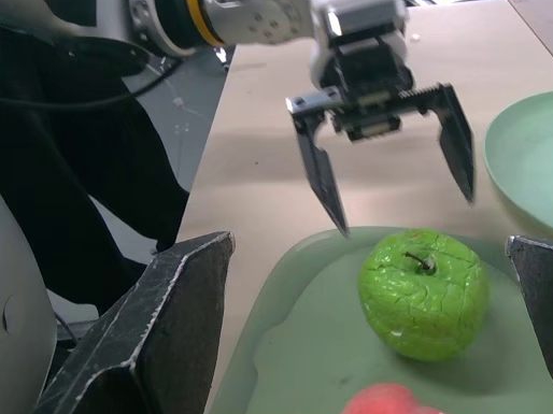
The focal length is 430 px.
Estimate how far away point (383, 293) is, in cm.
22.5
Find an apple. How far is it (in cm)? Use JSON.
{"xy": [423, 291], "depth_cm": 22.2}
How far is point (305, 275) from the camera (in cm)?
29.6
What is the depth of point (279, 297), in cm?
28.6
